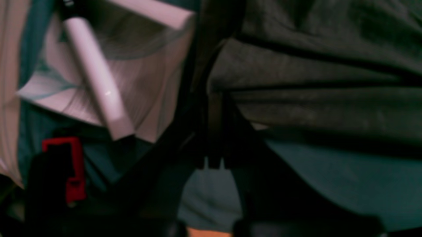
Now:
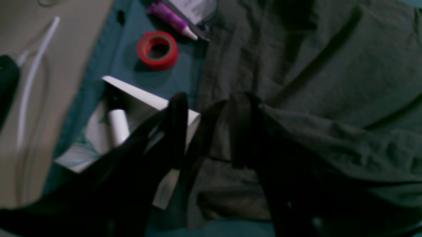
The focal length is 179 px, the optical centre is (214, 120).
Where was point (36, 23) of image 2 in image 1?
out of view
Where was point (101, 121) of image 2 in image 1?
[60, 39]
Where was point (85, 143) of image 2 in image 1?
[47, 70]
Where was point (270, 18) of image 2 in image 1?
out of view
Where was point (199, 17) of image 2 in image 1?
out of view
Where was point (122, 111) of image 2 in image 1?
[82, 20]
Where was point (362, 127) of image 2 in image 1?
out of view
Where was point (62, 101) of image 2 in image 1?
[8, 18]
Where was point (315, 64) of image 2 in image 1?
out of view
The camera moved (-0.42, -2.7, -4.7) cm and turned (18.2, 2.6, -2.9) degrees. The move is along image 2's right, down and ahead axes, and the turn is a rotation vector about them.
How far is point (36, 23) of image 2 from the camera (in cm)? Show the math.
Match in image 1: out of view, so can't triangulate
Estimated depth ≈ 25.3 cm
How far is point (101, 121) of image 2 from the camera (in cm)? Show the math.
Match in image 1: (60, 39)
Lens distortion: small
Corrected for the turn = (60, 39) rotated by (-18.2, -2.6, 2.9) degrees = (63, 92)
Parallax in x = 63 - 101 = -38 px
Pixels from centre = 63 - 214 = -151 px
Depth = (focal length * move right - pixels from centre * move ahead) / parallax = (179 * (-0.42) - (-151) * (-4.7)) / (-38) = (-75.18 - 709.7) / (-38) = -784.88 / (-38) = 20.7 cm
